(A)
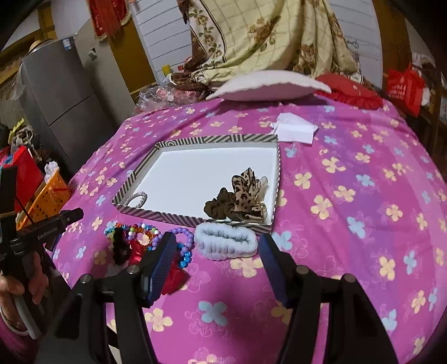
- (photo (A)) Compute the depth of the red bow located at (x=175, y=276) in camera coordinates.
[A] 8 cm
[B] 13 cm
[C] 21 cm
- [C] 21 cm
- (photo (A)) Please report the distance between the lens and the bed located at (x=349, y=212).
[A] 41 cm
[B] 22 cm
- [B] 22 cm
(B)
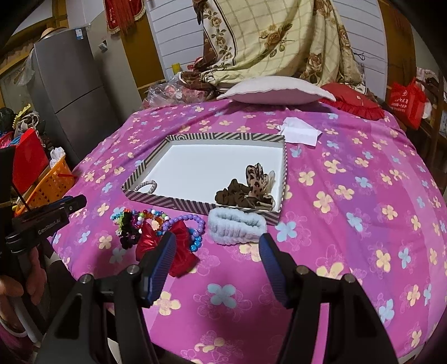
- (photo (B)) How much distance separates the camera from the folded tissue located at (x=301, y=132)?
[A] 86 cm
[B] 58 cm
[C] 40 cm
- [C] 40 cm
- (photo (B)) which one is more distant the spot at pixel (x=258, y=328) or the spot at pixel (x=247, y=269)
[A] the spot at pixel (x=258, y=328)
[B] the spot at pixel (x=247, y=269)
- [B] the spot at pixel (x=247, y=269)
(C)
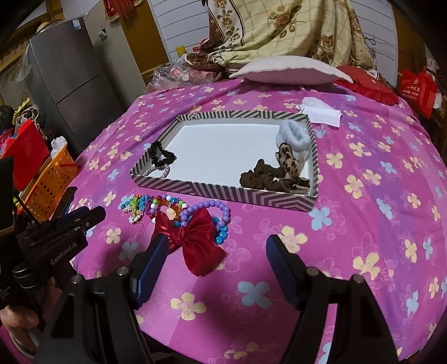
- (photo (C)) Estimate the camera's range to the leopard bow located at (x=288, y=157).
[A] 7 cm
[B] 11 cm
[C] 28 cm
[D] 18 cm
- [D] 18 cm
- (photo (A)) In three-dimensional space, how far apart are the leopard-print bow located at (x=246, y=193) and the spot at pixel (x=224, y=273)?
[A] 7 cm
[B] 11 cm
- [B] 11 cm
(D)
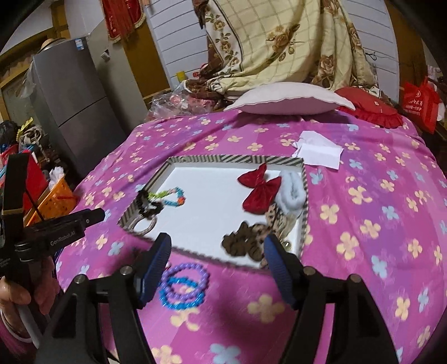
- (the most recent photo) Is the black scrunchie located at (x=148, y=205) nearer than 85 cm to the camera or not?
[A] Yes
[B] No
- [A] Yes
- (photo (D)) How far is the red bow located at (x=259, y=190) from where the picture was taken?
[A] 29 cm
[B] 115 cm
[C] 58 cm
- [A] 29 cm
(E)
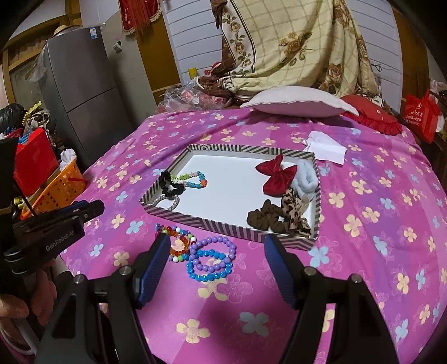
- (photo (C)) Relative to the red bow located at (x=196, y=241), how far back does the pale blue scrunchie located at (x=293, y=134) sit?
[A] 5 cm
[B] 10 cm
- [A] 5 cm
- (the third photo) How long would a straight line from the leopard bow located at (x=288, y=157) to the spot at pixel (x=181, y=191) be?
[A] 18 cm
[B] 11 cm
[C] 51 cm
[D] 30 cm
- [A] 18 cm
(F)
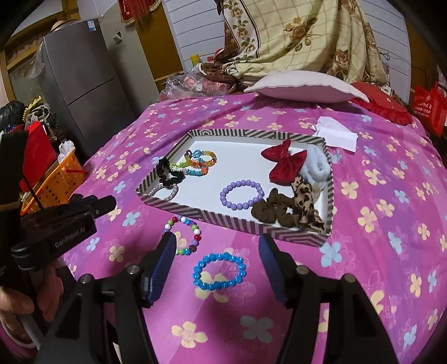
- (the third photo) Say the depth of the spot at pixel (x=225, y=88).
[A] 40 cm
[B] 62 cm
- [B] 62 cm
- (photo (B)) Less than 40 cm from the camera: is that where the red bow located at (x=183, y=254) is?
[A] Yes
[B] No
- [A] Yes
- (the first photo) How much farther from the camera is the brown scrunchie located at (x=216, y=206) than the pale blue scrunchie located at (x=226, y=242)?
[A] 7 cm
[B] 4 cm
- [A] 7 cm
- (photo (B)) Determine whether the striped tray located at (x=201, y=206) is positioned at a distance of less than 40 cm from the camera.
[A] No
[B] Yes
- [B] Yes
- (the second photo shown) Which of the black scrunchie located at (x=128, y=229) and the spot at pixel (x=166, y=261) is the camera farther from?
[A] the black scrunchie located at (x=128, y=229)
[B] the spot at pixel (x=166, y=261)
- [A] the black scrunchie located at (x=128, y=229)
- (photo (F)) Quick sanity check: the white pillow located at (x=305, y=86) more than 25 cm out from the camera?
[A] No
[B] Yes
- [B] Yes
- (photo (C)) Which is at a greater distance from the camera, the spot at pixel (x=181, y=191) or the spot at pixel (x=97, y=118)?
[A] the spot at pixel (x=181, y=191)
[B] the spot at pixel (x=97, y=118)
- [B] the spot at pixel (x=97, y=118)
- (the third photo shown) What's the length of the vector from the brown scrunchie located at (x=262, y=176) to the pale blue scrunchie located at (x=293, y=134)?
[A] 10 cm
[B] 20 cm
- [A] 10 cm
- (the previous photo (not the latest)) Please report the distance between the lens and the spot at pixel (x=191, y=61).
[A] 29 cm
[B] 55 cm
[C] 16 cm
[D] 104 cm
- [D] 104 cm
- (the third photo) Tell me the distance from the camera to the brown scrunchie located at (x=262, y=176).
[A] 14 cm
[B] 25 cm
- [B] 25 cm
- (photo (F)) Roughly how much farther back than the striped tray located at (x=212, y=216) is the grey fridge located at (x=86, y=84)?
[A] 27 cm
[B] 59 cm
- [B] 59 cm
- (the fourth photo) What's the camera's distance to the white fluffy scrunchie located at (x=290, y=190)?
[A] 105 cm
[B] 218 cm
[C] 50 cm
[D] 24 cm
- [D] 24 cm
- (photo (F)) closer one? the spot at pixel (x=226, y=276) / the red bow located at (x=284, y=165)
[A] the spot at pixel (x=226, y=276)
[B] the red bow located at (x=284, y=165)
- [A] the spot at pixel (x=226, y=276)
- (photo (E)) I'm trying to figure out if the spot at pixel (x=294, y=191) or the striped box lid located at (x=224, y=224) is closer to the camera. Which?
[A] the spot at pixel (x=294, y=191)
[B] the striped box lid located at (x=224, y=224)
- [B] the striped box lid located at (x=224, y=224)
